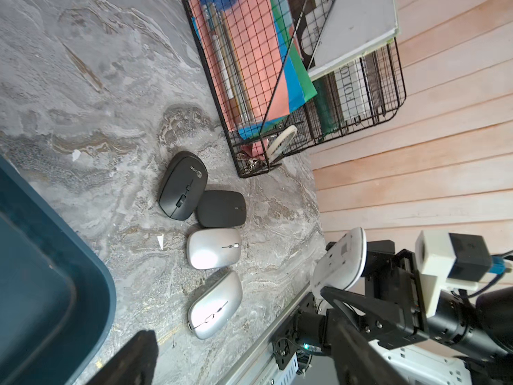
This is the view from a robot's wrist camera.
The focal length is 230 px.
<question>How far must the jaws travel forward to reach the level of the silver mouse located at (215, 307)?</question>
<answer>Roughly 0.177m.</answer>
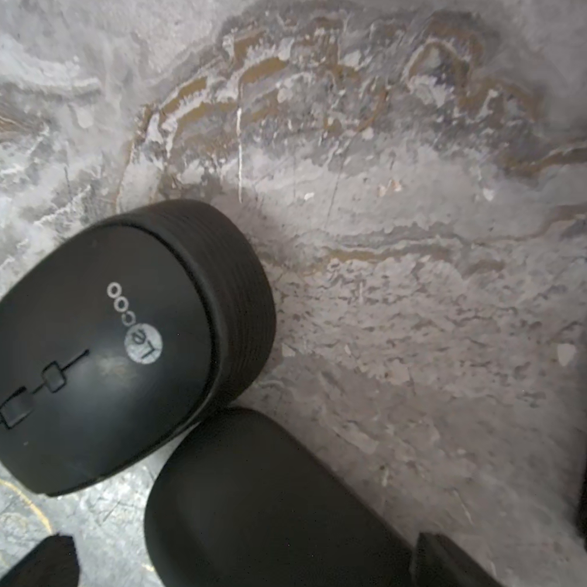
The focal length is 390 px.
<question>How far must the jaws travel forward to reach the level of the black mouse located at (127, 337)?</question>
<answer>Roughly 0.022m.</answer>
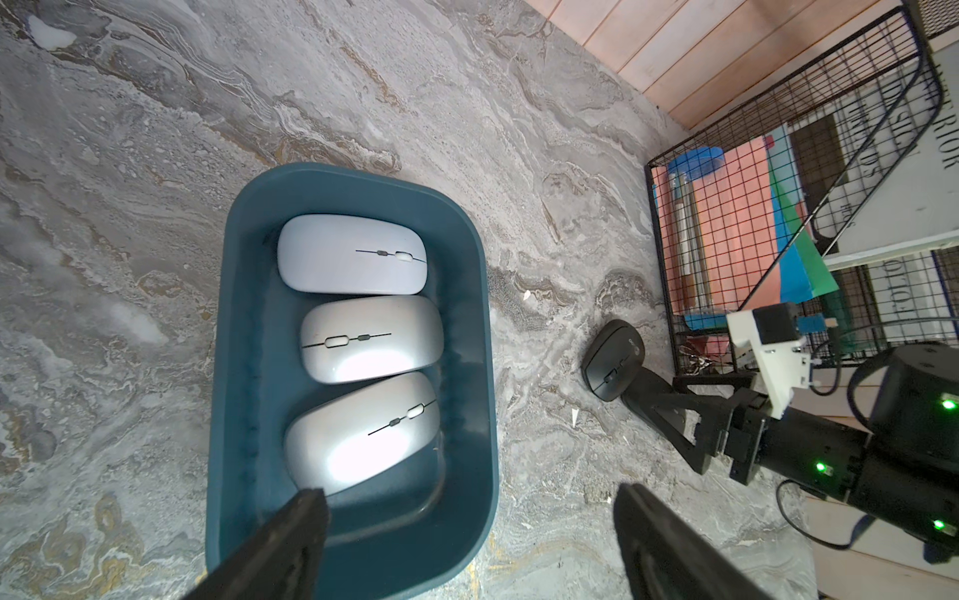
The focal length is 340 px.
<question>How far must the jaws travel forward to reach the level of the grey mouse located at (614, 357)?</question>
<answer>Roughly 0.241m.</answer>
